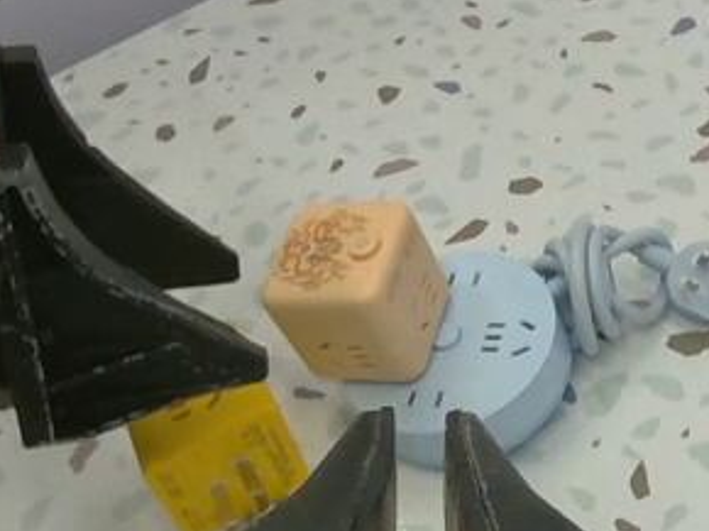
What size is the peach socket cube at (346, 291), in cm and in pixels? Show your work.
Real span ≈ 8.2 cm
Endpoints: (262, 291), (448, 291)
Apparent span = 448 − 262 = 186 px
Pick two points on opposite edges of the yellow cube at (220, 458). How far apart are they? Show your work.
Real span ≈ 6.0 cm
Endpoints: (151, 486), (289, 431)
Apparent span = √((289 − 151)² + (486 − 431)²) = 149 px
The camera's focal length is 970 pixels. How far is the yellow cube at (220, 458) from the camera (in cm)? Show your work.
Depth = focal length × real span ÷ apparent span = 970 × 6.0 ÷ 149 = 39.1 cm
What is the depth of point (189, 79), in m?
0.664
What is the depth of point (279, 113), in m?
0.619
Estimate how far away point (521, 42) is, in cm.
62.5
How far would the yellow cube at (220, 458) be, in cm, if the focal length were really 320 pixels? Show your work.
Depth = focal length × real span ÷ apparent span = 320 × 6.0 ÷ 149 = 12.9 cm
